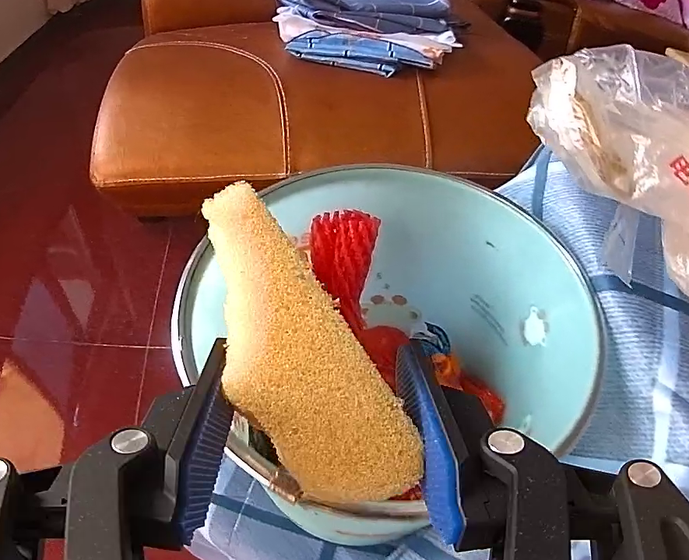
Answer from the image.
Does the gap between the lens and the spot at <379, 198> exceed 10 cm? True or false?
true
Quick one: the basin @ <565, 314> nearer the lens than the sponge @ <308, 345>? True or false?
false
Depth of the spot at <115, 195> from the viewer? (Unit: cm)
79.9 cm.
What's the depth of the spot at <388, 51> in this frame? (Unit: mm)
That's 833 mm.
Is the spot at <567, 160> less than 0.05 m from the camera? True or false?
false
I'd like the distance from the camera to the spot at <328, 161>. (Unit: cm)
79.1 cm, roughly.
